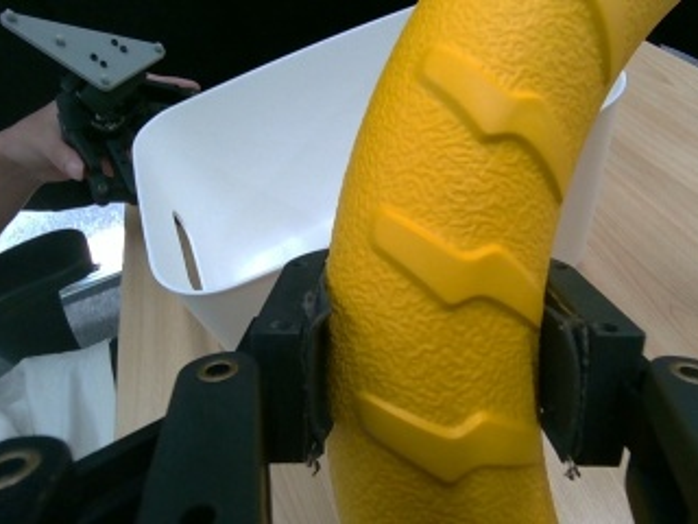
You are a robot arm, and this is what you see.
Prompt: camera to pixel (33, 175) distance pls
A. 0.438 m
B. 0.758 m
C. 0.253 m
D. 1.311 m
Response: A

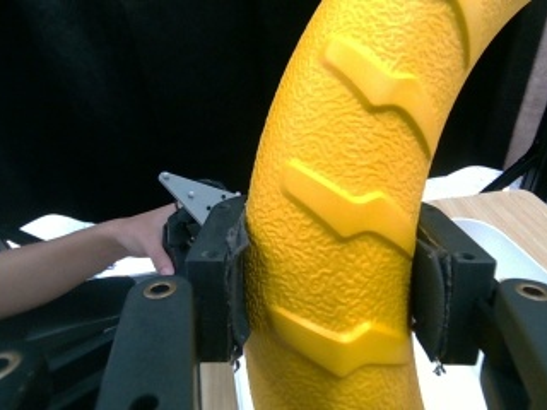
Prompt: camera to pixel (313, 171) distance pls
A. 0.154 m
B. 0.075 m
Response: B

